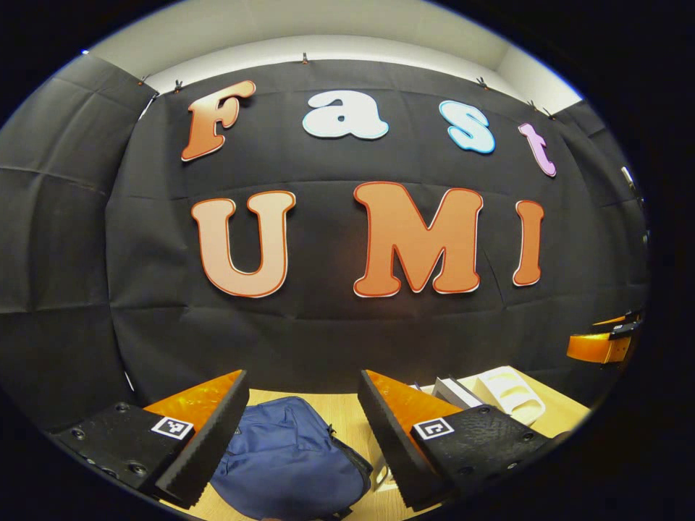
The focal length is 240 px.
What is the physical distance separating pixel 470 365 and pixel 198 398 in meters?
0.90

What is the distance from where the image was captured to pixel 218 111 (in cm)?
51.7

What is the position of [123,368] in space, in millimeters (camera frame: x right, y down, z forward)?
(-742, 435, 421)

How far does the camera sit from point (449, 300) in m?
0.64

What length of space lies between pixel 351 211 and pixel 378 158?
189 mm

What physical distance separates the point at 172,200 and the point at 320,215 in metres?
0.47

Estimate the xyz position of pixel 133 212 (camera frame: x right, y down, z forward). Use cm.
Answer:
(-63.7, -17.8, 46.4)

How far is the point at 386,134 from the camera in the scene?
22.04 inches

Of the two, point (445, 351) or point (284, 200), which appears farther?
point (445, 351)

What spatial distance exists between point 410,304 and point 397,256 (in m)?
0.16

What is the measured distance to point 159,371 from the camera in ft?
1.65

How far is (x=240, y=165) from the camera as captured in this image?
0.55 metres

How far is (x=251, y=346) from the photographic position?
2.014ft

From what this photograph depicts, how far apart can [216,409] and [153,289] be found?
685mm

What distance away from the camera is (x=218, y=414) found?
2.69 inches

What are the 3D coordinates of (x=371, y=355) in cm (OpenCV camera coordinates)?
(8.4, 32.6, 65.2)

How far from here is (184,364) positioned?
564mm

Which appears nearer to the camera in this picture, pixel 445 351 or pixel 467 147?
pixel 467 147

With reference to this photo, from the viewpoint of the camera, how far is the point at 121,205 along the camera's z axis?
0.43 m

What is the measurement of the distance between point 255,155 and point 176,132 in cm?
36.9
